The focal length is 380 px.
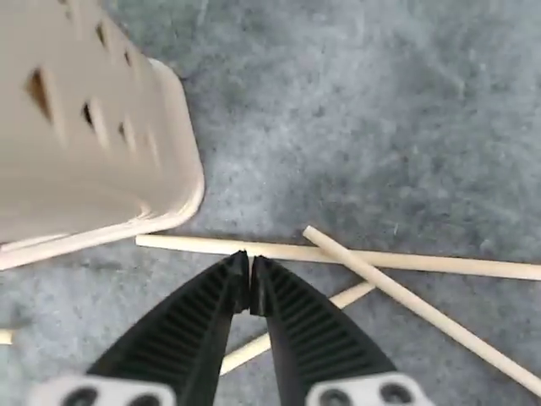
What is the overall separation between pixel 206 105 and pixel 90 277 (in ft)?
0.291

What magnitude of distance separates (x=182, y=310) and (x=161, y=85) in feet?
0.318

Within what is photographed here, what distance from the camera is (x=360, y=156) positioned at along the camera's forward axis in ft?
0.508

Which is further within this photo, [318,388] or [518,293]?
[518,293]

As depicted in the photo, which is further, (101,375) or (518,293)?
(518,293)

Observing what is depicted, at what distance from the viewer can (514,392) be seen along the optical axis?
142 mm

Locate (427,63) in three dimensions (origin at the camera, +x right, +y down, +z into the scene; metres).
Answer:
(0.063, -0.053, 0.152)

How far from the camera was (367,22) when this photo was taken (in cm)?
15.5

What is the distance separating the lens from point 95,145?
9.1cm

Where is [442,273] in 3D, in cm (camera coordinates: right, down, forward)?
(6.7, 2.9, 14.8)

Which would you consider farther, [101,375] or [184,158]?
[184,158]

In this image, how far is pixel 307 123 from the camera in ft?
0.520

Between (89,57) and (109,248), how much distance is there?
0.301 feet

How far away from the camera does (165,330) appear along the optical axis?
92mm

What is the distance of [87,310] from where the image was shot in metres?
0.164

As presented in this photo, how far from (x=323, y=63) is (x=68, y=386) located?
0.454ft

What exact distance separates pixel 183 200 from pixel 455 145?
110 mm

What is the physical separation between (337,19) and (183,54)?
6.6 centimetres

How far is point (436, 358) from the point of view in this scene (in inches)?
5.75

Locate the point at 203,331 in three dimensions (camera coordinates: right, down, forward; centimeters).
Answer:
(-1.5, 3.3, 9.4)

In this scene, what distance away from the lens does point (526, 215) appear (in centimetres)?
14.5
